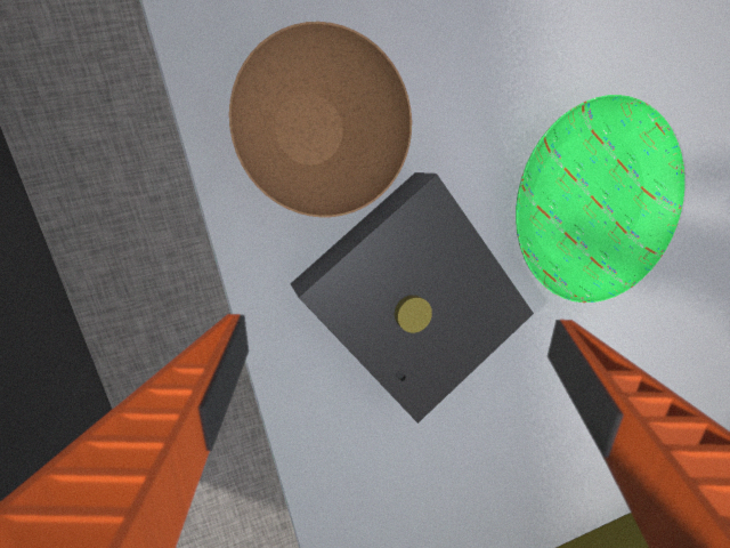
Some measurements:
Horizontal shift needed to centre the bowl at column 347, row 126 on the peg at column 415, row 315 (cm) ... 18.4 cm
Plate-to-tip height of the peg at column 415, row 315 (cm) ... 1.0 cm
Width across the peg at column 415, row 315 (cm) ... 3.4 cm
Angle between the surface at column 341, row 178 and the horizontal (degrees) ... 51°
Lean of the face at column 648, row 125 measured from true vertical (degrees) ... 54°
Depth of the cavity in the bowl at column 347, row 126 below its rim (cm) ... 6.7 cm
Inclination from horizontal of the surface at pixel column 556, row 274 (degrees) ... 25°
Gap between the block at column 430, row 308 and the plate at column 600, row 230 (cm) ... 3.2 cm
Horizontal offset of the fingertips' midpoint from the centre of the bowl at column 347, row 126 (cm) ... 8.3 cm
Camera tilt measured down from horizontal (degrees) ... 68°
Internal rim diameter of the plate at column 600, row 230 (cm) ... 21.9 cm
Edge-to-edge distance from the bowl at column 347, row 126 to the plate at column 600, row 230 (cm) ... 14.8 cm
